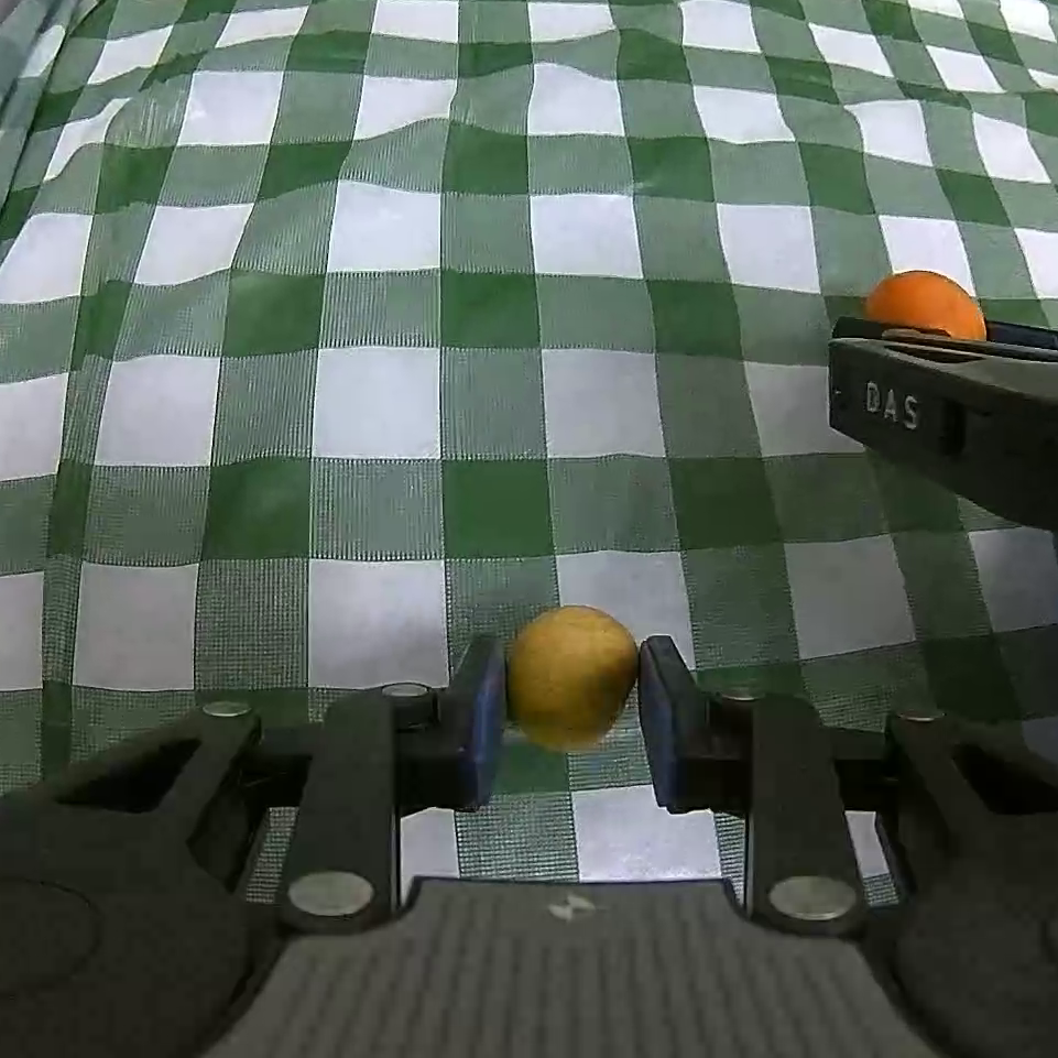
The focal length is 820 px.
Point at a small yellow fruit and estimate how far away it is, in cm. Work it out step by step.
Pixel: (571, 664)
Edges: (539, 743), (595, 609)
Size in the image = sqrt((595 - 539)^2 + (743 - 609)^2) = 145 px
Actual size ≈ 2.6 cm
Depth = focal length * actual size / size in the image = 820 * 2.6 / 145 = 14.7 cm
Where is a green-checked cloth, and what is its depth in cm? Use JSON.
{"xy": [375, 266], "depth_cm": 23.0}
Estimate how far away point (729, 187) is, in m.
0.26
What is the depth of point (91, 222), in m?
0.22
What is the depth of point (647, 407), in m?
0.23
